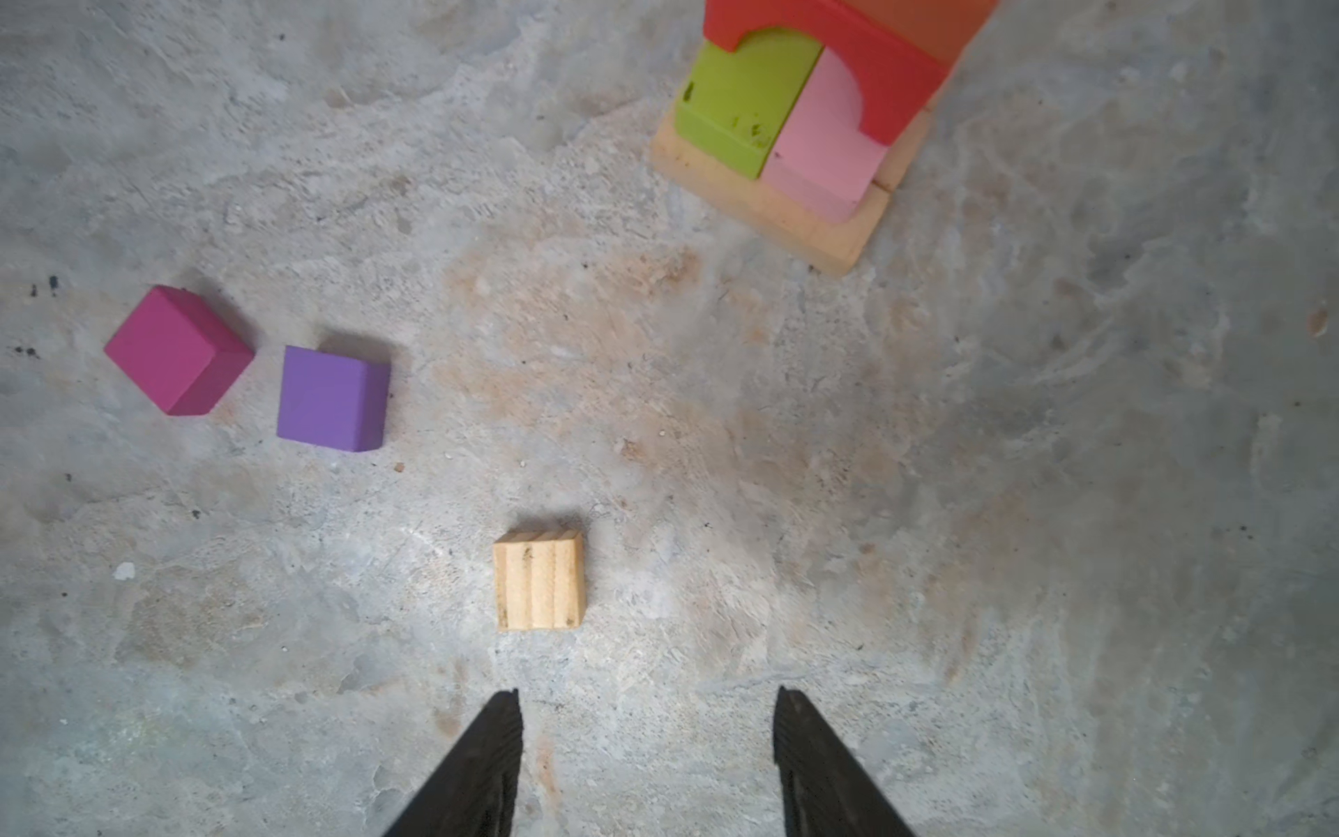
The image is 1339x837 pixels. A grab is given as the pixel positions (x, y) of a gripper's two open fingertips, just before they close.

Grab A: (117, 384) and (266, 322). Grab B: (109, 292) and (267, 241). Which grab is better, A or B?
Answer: A

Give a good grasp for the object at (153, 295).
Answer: [[149, 408], [240, 298]]

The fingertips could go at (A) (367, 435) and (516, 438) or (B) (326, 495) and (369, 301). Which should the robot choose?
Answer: B

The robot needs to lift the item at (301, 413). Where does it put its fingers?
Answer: [[275, 387], [412, 413]]

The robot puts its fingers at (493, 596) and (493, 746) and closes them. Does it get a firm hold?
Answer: No

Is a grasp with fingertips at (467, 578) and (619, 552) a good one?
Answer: Yes

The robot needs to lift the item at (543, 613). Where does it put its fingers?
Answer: [[476, 574], [614, 571]]

